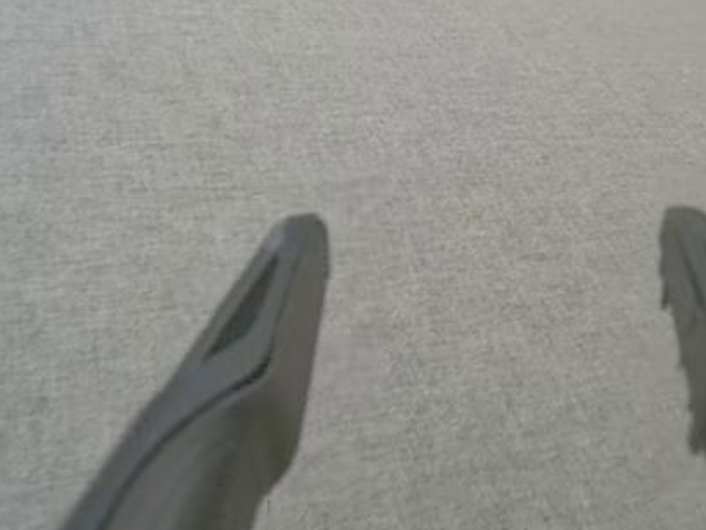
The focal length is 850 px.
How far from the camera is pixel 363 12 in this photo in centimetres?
28.3

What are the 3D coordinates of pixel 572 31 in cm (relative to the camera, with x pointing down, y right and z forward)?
(-8.7, 8.2, 30.2)

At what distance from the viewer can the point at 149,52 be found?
0.789ft

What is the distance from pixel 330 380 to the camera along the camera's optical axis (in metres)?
0.172

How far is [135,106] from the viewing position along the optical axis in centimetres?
22.1

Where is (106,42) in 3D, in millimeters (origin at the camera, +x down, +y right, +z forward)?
(-62, -68, 241)

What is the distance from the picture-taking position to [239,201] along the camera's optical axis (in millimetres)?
203

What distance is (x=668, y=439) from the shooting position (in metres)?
0.175

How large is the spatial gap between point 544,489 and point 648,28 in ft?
0.736

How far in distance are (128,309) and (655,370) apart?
11.3 cm

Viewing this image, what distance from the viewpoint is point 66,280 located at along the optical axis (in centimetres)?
17.9

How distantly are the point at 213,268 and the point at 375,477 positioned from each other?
58mm

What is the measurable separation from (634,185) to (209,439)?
18.3 cm

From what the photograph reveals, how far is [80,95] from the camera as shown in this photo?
221 millimetres

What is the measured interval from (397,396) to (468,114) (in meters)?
0.103

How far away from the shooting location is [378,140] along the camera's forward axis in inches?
8.92

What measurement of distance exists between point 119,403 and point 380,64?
0.450ft

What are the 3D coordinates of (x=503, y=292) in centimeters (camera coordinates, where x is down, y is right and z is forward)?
(0.6, 3.5, 19.5)
